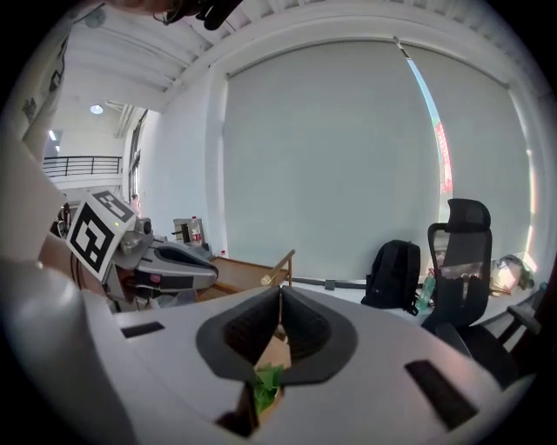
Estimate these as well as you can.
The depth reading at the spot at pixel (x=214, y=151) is 1.10 meters.
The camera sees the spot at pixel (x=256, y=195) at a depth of 1.10 meters.
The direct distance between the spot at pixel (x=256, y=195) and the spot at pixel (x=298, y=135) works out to 0.60 meters.
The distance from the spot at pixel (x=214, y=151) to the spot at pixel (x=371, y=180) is 1.35 meters.
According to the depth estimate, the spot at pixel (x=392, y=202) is 0.73 meters from the camera.
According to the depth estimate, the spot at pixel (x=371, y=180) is 0.77 meters from the camera.
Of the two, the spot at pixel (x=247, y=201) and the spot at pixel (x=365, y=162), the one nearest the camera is the spot at pixel (x=365, y=162).
